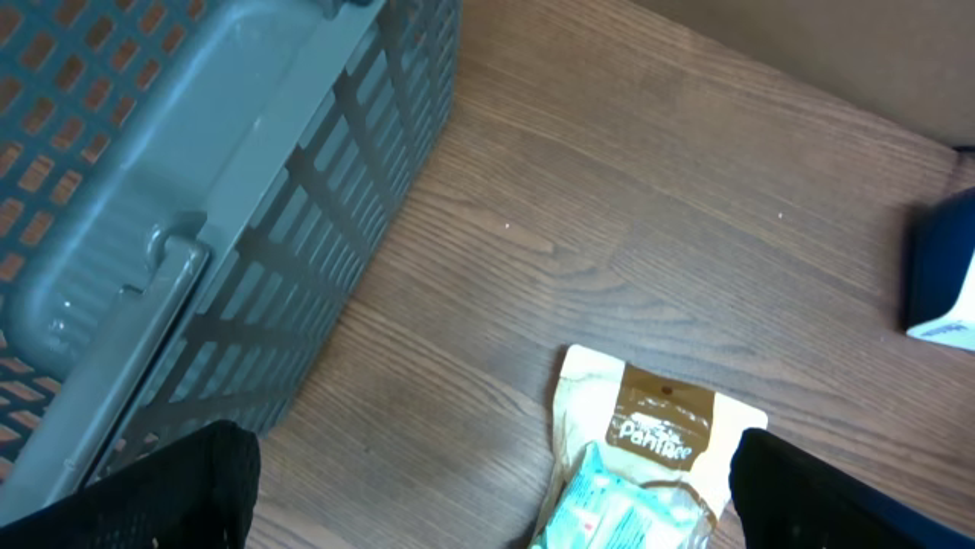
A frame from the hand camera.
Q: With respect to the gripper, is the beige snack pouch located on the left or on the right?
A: Right!
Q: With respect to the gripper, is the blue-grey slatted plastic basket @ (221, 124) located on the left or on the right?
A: Left!
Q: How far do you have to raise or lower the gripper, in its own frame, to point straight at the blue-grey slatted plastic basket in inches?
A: Roughly 0.1 inches up.
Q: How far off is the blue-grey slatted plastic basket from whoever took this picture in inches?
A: Its depth is about 16.8 inches.
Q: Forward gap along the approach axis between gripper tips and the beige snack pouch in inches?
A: That'd be 7.9 inches.
